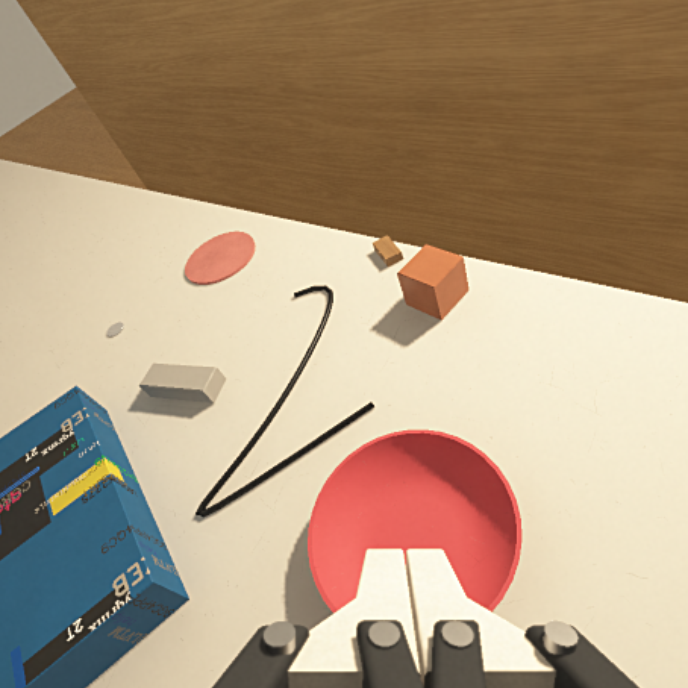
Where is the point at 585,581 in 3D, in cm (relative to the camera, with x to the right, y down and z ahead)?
(14.8, 14.6, 29.8)

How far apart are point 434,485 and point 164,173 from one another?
1343 mm

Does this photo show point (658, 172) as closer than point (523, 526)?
No

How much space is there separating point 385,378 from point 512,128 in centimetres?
46.5

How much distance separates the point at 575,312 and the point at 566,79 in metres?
0.357

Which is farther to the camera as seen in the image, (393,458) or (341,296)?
(341,296)

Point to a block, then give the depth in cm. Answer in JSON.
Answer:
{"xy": [434, 281], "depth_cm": 44.1}

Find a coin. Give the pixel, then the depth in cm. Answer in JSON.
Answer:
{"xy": [115, 329], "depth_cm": 61.8}

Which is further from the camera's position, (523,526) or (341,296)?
(341,296)

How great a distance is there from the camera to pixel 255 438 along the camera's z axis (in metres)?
0.441

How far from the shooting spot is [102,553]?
0.364 m

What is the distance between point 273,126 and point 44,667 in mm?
931

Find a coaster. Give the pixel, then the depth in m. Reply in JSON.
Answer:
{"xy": [220, 258], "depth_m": 0.645}

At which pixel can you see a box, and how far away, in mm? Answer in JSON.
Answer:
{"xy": [41, 578], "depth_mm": 367}

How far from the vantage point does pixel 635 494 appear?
320 millimetres

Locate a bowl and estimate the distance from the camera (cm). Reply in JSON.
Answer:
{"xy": [415, 512], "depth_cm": 35.4}

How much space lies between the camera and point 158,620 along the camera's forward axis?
1.186 ft

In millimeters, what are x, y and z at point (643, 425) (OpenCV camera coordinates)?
(214, 58, 347)

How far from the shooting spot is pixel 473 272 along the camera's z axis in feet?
1.629

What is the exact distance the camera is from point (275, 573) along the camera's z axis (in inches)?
14.29

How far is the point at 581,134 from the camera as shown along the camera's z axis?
2.116 ft

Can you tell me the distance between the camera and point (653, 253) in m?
0.710
